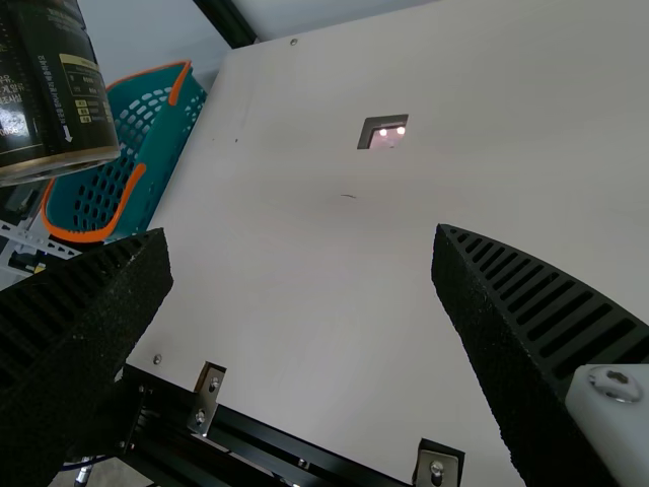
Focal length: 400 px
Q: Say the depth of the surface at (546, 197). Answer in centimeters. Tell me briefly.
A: Roughly 39.3cm.
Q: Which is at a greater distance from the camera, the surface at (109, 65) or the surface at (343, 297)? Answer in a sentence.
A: It would be the surface at (109, 65).
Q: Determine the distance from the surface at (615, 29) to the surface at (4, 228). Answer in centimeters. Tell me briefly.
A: roughly 137.1cm
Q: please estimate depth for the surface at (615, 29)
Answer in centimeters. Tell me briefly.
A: Somewhere near 42.6cm.
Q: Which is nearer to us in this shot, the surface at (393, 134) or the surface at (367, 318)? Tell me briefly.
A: Closer: the surface at (367, 318)
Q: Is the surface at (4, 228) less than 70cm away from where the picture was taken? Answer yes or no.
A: no
